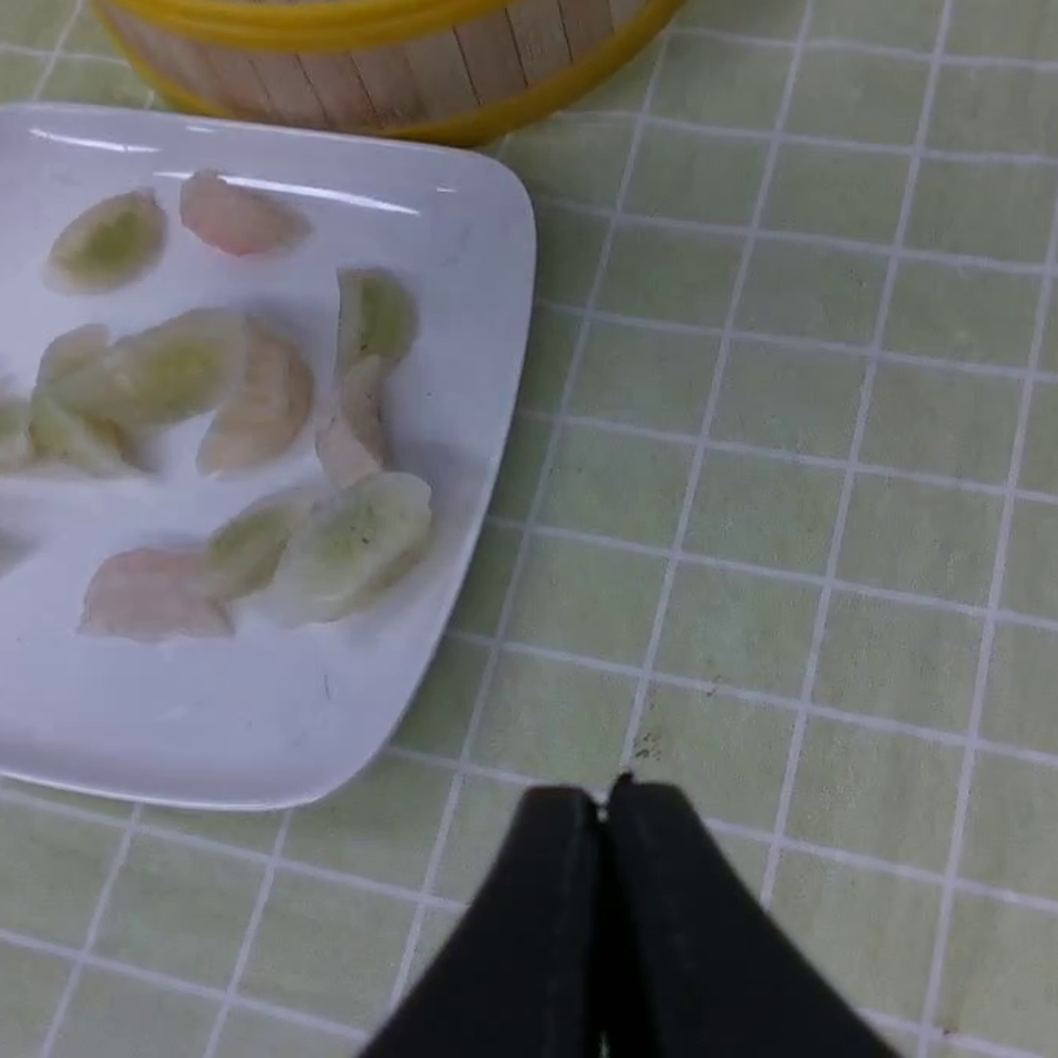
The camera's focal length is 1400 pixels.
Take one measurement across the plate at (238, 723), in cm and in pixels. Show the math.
Actual size ≈ 23.9 cm
Edges: (48, 783), (227, 123)
Size in pixels = √((227 - 48)² + (783 - 123)²) = 684 px
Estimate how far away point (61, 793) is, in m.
0.436
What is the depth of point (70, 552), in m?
0.464
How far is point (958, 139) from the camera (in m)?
0.479
